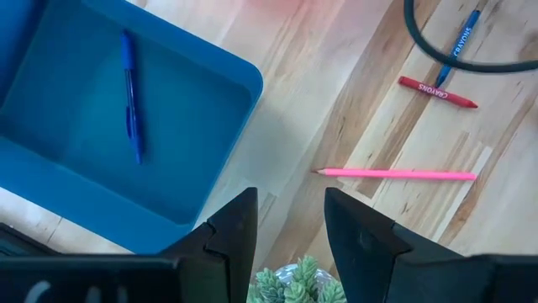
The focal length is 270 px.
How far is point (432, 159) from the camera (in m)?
0.294
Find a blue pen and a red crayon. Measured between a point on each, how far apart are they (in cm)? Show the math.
Blue pen: pixel (131, 119), depth ≈ 27.8 cm
Red crayon: pixel (406, 81), depth ≈ 28.6 cm
Offset in the image plane ≈ 28.9 cm
Depth offset = 28.6 - 27.8 = 0.8 cm
Total distance = sqrt(offset in the image plane^2 + depth offset^2) = sqrt(28.9^2 + 0.8^2) = 28.9 cm
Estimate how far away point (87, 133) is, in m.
0.289
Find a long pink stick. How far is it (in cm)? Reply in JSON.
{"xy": [452, 176], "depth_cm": 29.2}
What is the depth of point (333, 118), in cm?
29.1
